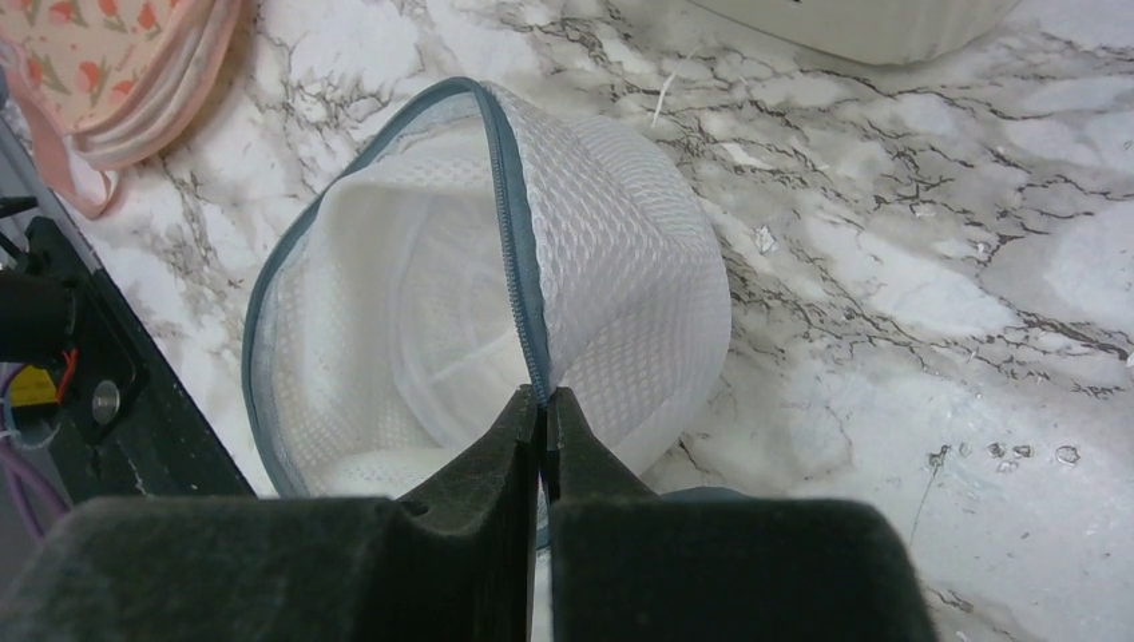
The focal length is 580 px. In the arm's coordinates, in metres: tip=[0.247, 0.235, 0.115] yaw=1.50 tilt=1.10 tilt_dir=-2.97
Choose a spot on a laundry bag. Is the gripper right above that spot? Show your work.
Laundry bag: pixel (522, 266)
Going straight down, the gripper lands at: (654, 405)
Gap right in the picture ≈ 0.004 m
Gap up in the picture ≈ 0.028 m
Picture right, in the arm's axes = (cos(yaw), sin(yaw)) = (cos(1.50), sin(1.50)) = (0.071, 0.997)
Picture up, in the arm's axes = (-sin(yaw), cos(yaw)) = (-0.997, 0.071)
Move = gap right × picture right + gap up × picture up = 0.004 × (0.071, 0.997) + 0.028 × (-0.997, 0.071) = (-0.028, 0.006) m
Target = tip + move = (0.247, 0.235) + (-0.028, 0.006) = (0.219, 0.241) m
Length of the move = √((-0.028)² + 0.006²) = 0.029 m
Lined up (within 0.02 m)? 0.029 ≥ 0.02, so no
